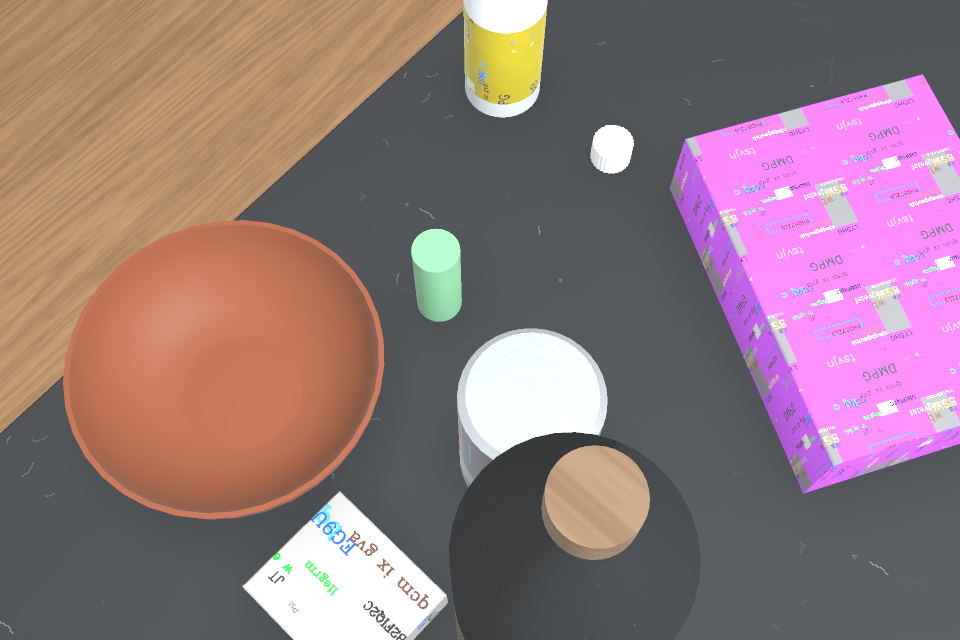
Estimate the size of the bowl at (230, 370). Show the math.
Physical size ~ 17.3 cm
Edges: (66, 353), (380, 386)
Apparent size = sqrt((380 - 66)**2 + (386 - 353)**2) = 316 px
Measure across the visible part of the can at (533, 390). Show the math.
Physical size ~ 7.4 cm
Edges: (458, 420), (597, 366)
Apparent size = sqrt((597 - 458)**2 + (420 - 366)**2) = 149 px
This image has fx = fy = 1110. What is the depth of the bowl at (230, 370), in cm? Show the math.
Depth = focal length * physical size / apparent size = 1110 * 17.3 / 316 = 60.8 cm
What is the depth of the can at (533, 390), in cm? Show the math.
Depth = focal length * physical size / apparent size = 1110 * 7.4 / 149 = 55.1 cm
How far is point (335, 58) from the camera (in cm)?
176.6
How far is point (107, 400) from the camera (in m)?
0.628
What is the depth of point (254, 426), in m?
0.644
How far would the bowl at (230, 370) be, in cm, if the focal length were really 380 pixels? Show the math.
Depth = focal length * physical size / apparent size = 380 * 17.3 / 316 = 20.8 cm
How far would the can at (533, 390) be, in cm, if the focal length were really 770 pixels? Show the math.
Depth = focal length * physical size / apparent size = 770 * 7.4 / 149 = 38.2 cm
